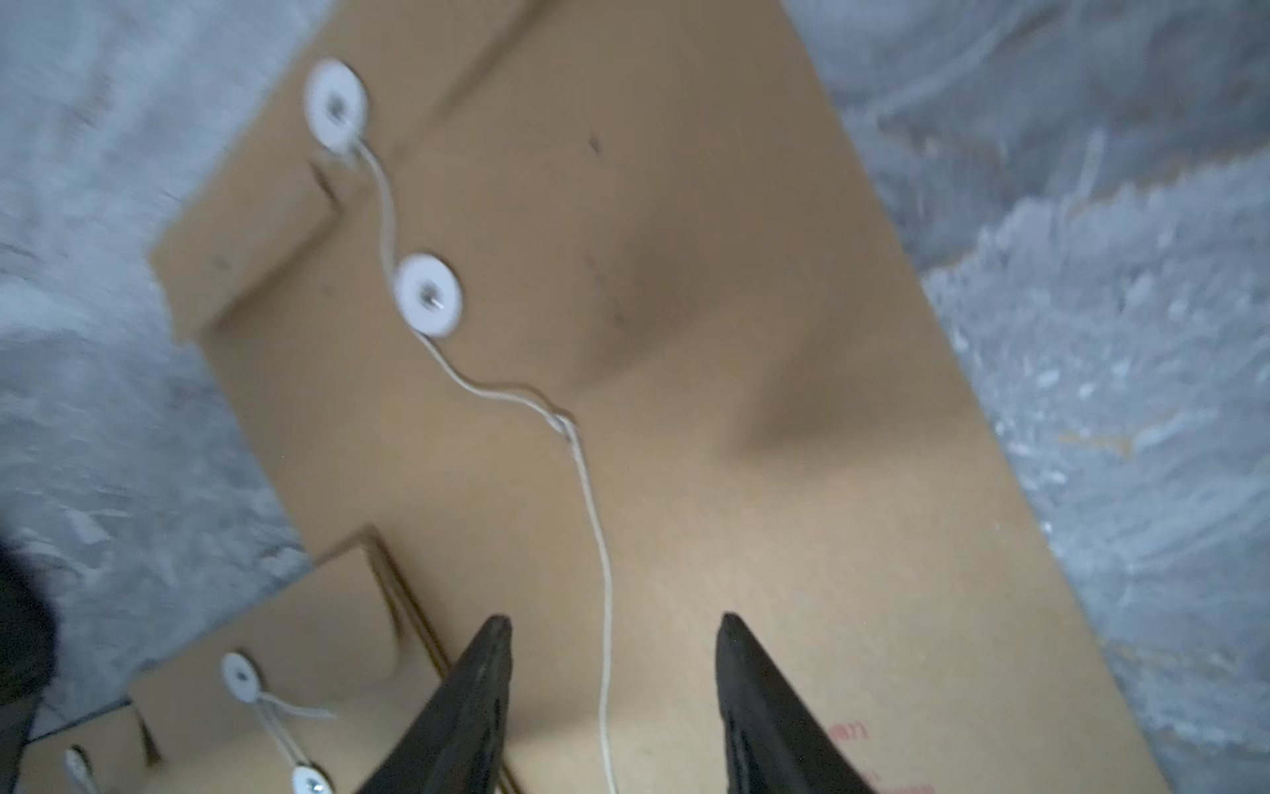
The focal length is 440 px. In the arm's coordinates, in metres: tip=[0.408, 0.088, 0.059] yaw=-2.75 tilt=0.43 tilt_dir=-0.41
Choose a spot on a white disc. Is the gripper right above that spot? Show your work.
White disc: pixel (425, 285)
Spot straight below the gripper: (665, 536)
Gap right in the picture ≈ -0.083 m
Gap up in the picture ≈ 0.073 m
Picture right, in the arm's axes = (cos(yaw), sin(yaw)) = (cos(-2.75), sin(-2.75)) = (-0.924, -0.382)
Picture up, in the arm's axes = (-sin(yaw), cos(yaw)) = (0.382, -0.924)
Move = gap right × picture right + gap up × picture up = -0.083 × (-0.924, -0.382) + 0.073 × (0.382, -0.924) = (0.105, -0.036) m
Goal = tip + move = (0.408, 0.088) + (0.105, -0.036) = (0.513, 0.052) m
Distance to move = √(0.105² + (-0.036)²) = 0.111 m
Lined up (within 0.02 m)? 0.111 ≥ 0.02, so no
